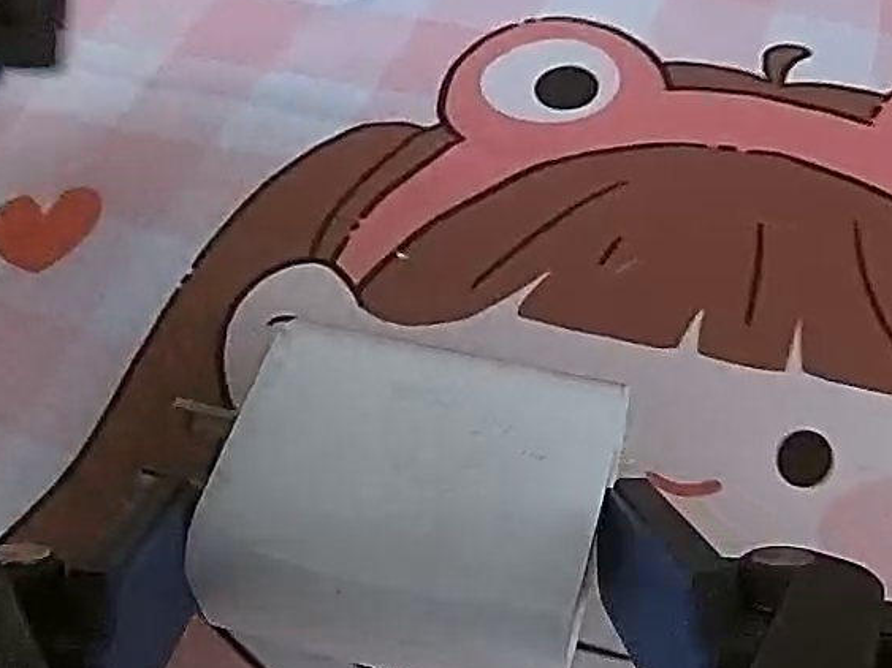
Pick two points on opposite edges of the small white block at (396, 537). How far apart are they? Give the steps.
Actual size ≈ 4.1 cm
Opposite edges: (368, 666), (437, 349)
Size in pixels = √((437 − 368)² + (666 − 349)²) = 324 px
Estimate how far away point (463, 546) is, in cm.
13.2
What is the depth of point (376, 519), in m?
0.136
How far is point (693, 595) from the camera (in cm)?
9.9
